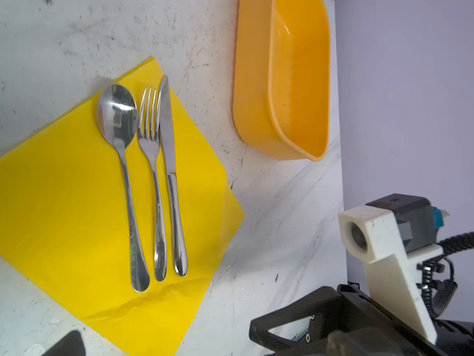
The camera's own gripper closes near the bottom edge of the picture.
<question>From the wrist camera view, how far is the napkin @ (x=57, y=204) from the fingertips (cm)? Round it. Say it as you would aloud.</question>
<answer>fifteen centimetres</answer>
